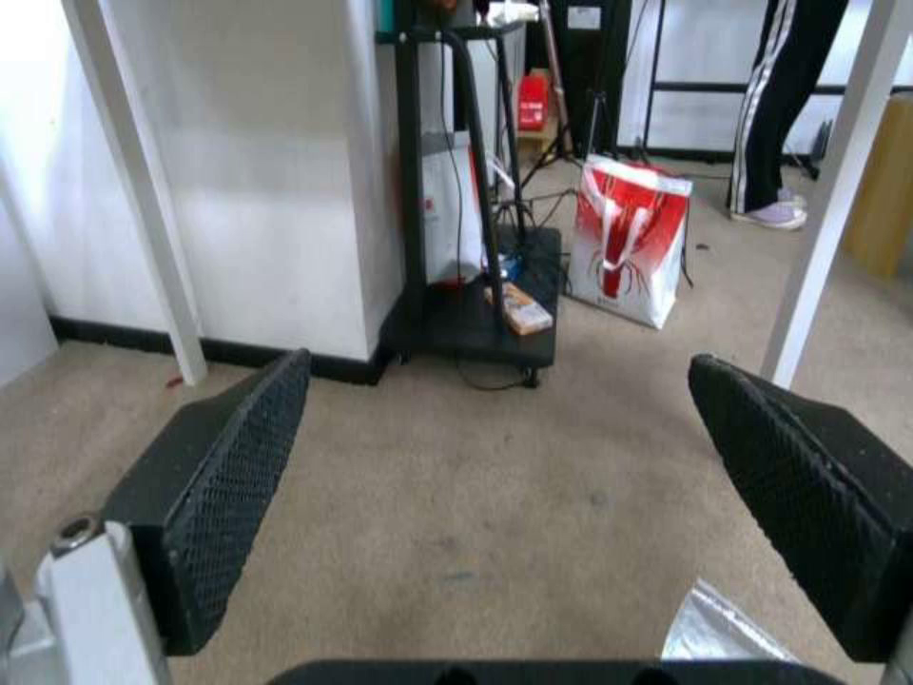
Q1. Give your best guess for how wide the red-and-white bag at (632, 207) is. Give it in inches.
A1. 11.0 in

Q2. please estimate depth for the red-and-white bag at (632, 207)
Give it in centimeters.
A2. 120.5 cm

